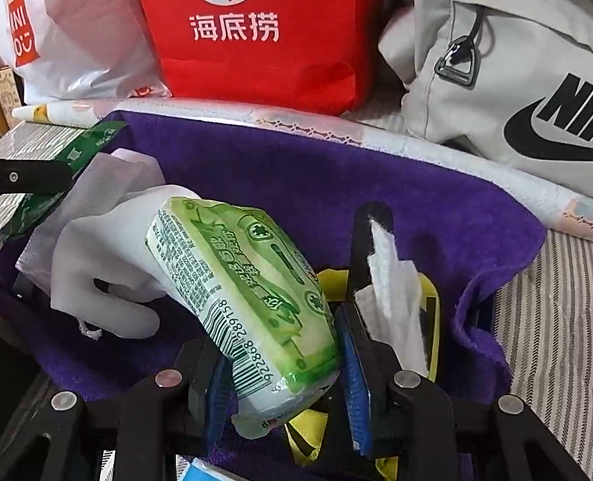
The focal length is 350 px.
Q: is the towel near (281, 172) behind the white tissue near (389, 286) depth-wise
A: yes
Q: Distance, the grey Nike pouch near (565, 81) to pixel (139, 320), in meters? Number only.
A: 0.310
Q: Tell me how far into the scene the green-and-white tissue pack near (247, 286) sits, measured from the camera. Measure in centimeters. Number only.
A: 10.8
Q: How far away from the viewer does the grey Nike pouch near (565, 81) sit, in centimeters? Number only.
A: 17.1
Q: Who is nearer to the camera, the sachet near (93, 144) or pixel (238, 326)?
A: pixel (238, 326)
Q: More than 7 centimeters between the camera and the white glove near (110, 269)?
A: yes
